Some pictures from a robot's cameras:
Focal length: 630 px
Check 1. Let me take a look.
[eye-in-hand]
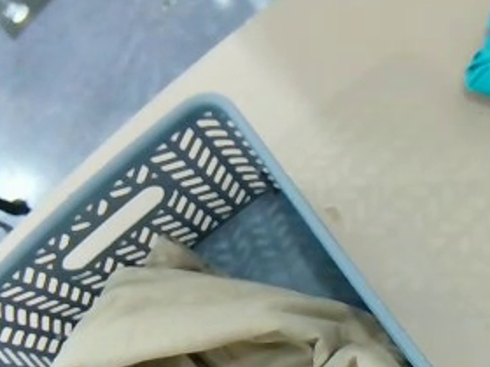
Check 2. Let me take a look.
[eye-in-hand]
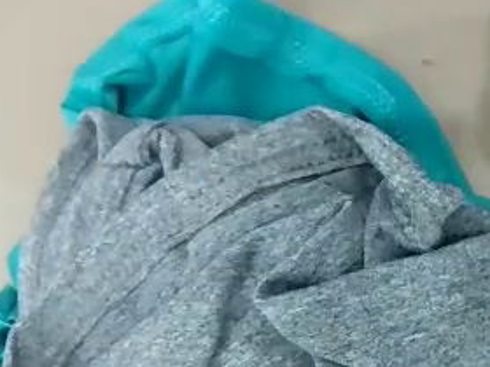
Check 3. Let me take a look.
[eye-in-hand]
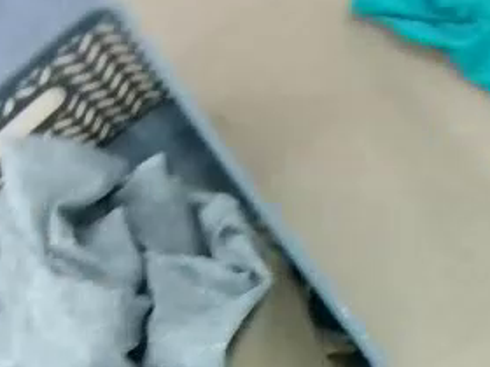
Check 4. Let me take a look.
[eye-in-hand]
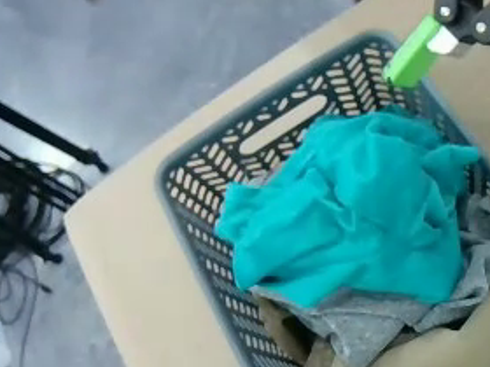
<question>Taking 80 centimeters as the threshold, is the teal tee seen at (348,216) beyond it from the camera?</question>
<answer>no</answer>
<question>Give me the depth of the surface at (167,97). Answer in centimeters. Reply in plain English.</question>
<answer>The depth is 183.3 centimeters.</answer>
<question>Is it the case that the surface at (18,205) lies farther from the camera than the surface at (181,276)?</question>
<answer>yes</answer>
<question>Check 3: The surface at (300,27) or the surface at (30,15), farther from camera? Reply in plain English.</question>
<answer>The surface at (30,15), by depth.</answer>
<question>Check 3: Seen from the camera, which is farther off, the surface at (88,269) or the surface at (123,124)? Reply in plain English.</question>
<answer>The surface at (123,124).</answer>
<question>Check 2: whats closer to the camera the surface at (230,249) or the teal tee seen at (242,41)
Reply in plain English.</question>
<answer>The closer one is the surface at (230,249).</answer>
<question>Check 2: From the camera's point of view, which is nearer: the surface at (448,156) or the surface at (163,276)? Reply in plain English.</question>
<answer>The surface at (163,276) is closest.</answer>
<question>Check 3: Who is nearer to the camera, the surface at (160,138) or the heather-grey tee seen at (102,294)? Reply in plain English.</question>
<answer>The heather-grey tee seen at (102,294).</answer>
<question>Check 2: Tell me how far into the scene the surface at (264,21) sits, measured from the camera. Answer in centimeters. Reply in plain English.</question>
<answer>I'd say 19.8 centimeters.</answer>
